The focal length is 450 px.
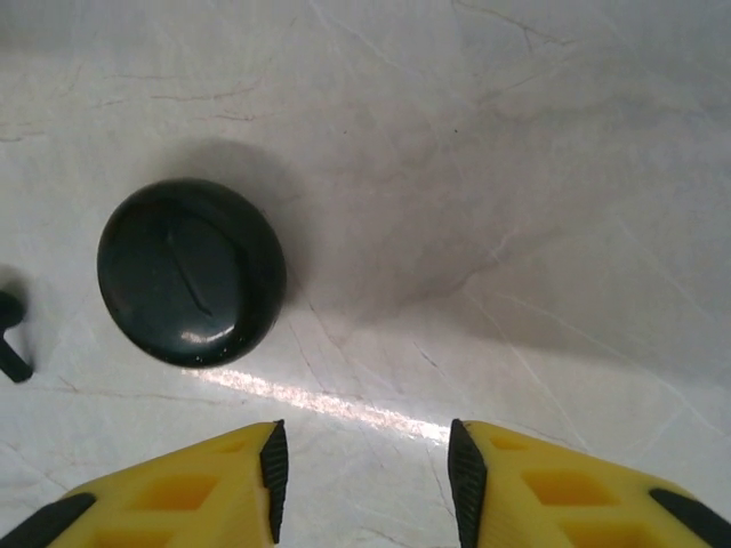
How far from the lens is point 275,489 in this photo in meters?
0.084

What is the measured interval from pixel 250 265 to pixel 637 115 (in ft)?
0.305

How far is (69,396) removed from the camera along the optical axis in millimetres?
149

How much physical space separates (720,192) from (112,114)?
0.499ft

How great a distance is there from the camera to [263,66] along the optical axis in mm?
111

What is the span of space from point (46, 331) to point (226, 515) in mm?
122

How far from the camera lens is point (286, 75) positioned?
11.1cm

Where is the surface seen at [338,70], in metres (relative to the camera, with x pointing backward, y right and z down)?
(-0.108, -0.005, -0.050)

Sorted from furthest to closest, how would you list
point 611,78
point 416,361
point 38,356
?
point 38,356 > point 416,361 > point 611,78

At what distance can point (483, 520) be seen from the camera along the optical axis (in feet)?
0.226

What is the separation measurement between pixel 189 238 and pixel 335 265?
0.037 metres

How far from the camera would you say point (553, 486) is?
2.74 inches

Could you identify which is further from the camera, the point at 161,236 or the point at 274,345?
the point at 274,345

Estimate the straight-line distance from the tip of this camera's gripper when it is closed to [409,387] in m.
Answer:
0.034

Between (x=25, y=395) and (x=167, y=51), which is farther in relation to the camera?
(x=25, y=395)

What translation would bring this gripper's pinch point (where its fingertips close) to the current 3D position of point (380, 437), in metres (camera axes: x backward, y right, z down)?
(-0.036, 0.004, 0.012)

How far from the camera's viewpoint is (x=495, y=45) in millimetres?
100

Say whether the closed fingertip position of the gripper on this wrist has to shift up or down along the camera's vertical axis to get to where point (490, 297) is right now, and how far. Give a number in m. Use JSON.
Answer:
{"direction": "up", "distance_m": 0.030}

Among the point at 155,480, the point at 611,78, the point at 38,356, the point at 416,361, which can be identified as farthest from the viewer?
the point at 38,356

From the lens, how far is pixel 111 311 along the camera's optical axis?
115 millimetres

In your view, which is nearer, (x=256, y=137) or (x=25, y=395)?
(x=256, y=137)

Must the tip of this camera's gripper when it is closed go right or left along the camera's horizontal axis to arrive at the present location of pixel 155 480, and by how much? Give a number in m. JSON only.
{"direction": "left", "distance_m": 0.033}

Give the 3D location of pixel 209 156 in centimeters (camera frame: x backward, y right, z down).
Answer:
(-12.0, -4.0, -3.2)

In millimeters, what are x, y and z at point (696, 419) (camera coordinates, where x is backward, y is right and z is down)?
(-111, 84, 36)

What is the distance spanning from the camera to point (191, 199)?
4.03 inches

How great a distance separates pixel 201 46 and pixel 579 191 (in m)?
0.100
